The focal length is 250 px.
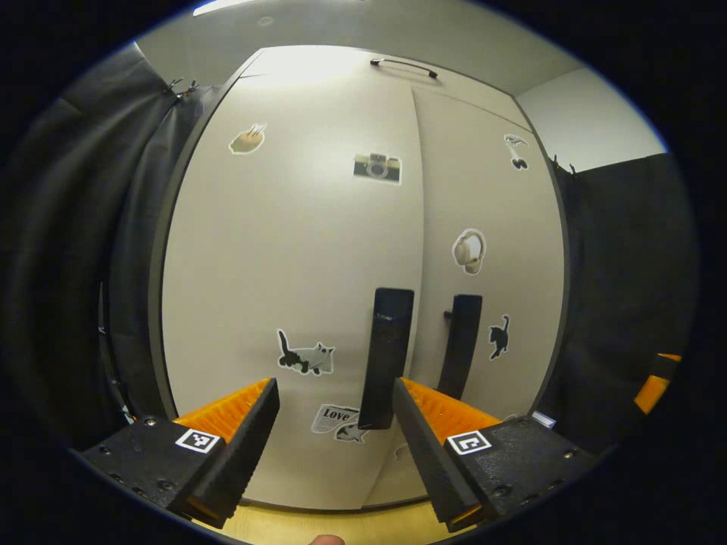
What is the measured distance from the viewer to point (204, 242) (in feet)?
0.531

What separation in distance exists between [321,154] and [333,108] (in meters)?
0.077

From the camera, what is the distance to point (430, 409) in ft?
0.338

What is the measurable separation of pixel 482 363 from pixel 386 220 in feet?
0.528

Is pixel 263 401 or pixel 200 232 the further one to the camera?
pixel 200 232

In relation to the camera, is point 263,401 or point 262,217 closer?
point 263,401

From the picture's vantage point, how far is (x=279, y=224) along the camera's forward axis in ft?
0.567

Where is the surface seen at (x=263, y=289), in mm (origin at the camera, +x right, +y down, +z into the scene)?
(-73, 14, 165)

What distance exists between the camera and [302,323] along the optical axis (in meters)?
0.166

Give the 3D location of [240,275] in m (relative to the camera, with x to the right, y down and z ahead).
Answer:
(-0.091, 0.002, 0.164)

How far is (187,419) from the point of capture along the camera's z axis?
0.065 m

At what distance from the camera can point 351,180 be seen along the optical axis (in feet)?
0.607

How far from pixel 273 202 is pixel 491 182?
0.205 meters

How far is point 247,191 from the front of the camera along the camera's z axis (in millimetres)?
172

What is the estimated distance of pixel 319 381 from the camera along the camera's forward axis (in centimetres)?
16.2

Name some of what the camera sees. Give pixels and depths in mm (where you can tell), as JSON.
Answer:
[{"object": "cabinet", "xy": [309, 250], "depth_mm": 173}, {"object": "door handles", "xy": [388, 355]}]

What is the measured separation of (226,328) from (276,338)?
1.59 inches

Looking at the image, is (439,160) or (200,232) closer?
(200,232)
